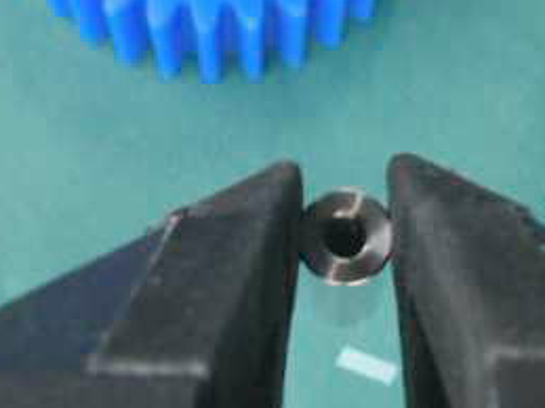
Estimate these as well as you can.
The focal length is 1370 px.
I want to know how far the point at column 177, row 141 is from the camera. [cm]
28.0
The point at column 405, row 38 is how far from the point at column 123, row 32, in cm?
6.2
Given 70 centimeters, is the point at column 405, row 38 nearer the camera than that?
yes
